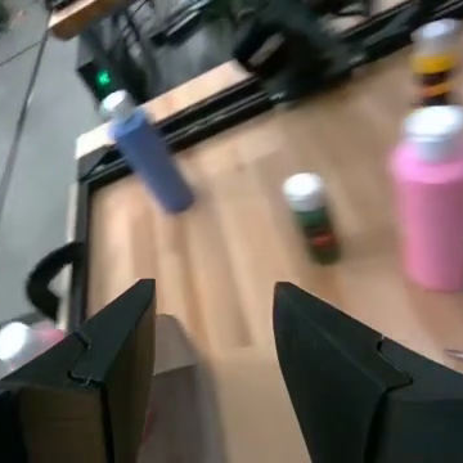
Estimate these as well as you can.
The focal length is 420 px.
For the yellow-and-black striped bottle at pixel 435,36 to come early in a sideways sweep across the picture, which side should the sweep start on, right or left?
right
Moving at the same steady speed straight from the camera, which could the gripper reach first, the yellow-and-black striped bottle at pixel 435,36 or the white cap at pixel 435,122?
the white cap
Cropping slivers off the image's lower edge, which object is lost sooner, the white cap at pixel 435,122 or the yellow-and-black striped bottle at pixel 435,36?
the white cap
